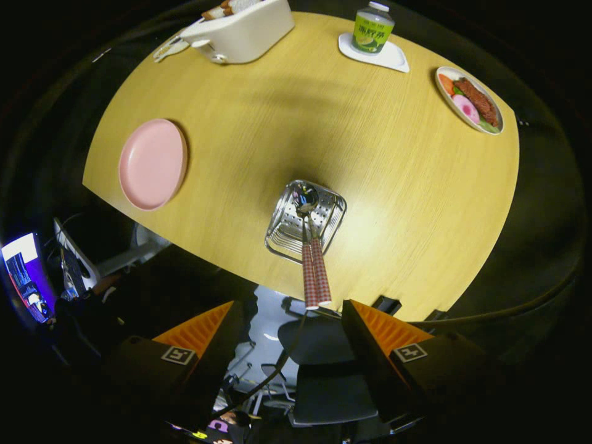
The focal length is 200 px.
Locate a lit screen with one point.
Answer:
(26, 278)

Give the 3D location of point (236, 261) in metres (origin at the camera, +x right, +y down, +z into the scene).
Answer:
(-0.106, 0.080, 0.344)

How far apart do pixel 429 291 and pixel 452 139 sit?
1.059 feet

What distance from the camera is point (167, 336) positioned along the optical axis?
7.8 centimetres

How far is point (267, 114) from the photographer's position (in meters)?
0.284

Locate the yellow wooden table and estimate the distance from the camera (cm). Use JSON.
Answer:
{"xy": [387, 166], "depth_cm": 27.2}

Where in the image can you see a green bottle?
[373,27]

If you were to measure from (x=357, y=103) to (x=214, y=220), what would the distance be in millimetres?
330

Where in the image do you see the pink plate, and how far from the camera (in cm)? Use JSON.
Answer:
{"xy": [152, 163], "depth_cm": 32.9}

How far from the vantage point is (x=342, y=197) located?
286mm

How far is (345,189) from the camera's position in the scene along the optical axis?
0.290 metres

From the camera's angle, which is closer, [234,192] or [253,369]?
[234,192]

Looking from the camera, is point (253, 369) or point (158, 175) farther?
point (253, 369)

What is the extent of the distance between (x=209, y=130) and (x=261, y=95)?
11.6 centimetres

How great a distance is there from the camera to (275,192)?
307mm

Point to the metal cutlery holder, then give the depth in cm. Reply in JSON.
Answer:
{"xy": [286, 234], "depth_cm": 30.5}

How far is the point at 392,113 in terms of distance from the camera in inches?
9.86

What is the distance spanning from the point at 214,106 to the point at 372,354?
1.413ft

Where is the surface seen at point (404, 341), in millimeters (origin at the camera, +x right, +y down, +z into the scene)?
(59, 72, 78)

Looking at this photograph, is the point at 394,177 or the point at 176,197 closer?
the point at 394,177

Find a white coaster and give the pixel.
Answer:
[381,55]

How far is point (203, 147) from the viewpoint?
12.27 inches

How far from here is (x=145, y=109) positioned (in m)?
0.307
